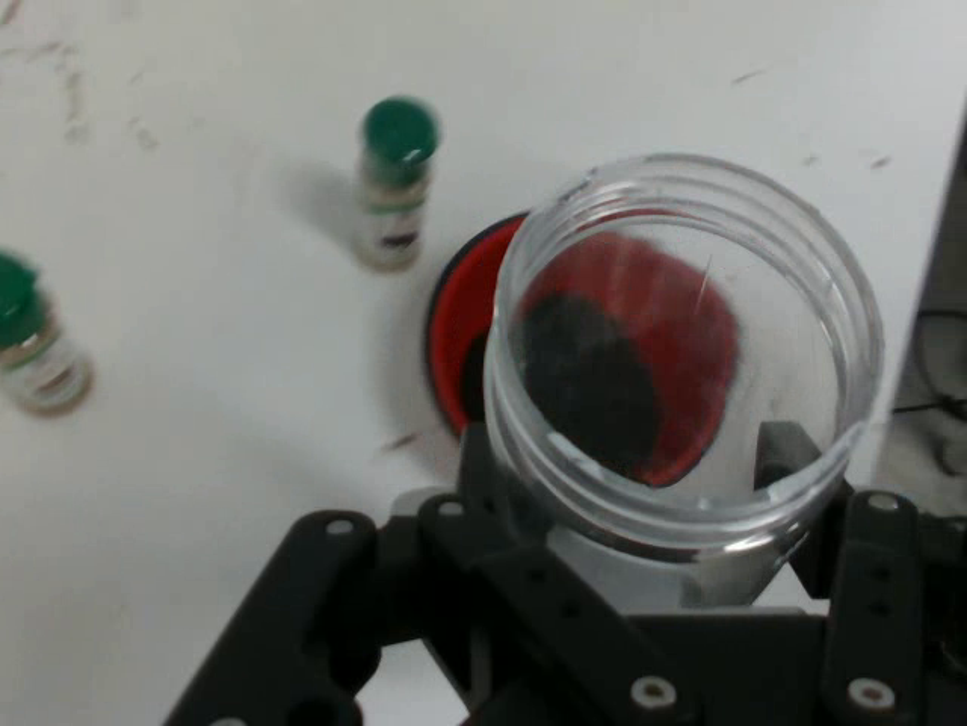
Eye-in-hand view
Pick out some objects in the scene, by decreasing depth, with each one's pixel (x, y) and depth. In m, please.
green-capped glass bottle: [401, 136], 0.421 m
green-capped glass bottle: [41, 369], 0.409 m

